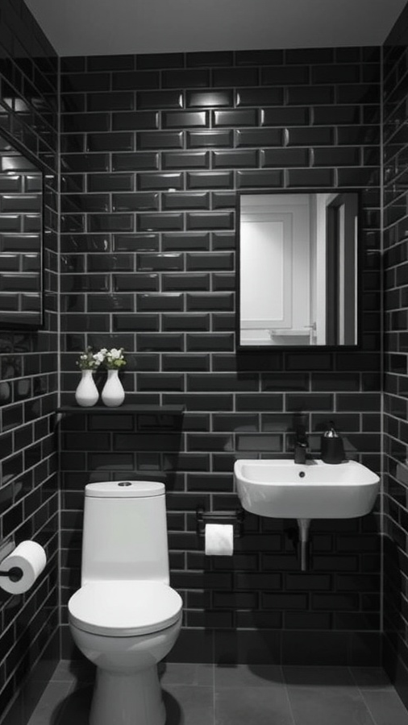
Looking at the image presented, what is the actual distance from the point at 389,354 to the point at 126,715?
5.69 feet

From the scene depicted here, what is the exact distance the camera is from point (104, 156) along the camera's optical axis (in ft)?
8.82

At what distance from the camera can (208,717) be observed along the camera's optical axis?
228cm

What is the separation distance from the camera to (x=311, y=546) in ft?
8.66

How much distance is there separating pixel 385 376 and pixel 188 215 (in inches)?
44.8

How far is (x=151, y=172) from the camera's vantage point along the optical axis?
2676 mm

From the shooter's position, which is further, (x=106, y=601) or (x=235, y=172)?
(x=235, y=172)

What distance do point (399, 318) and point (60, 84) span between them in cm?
183

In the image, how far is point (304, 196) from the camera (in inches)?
103

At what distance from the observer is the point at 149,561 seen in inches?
96.7

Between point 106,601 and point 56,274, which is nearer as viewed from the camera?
point 106,601

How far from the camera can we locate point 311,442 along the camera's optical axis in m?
2.68

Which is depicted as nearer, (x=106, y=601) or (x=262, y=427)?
(x=106, y=601)

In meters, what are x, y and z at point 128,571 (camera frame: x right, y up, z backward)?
(-0.31, -0.86, -2.45)

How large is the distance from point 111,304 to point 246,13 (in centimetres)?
132

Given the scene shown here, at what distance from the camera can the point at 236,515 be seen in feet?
8.66

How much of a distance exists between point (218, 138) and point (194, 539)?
1.81 meters

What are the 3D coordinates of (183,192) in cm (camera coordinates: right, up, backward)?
(-9, 77, -267)

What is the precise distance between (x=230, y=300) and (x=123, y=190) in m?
0.70

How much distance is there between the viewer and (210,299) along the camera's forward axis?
268 centimetres

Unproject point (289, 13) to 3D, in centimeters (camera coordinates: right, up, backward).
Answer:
(34, 139, -235)
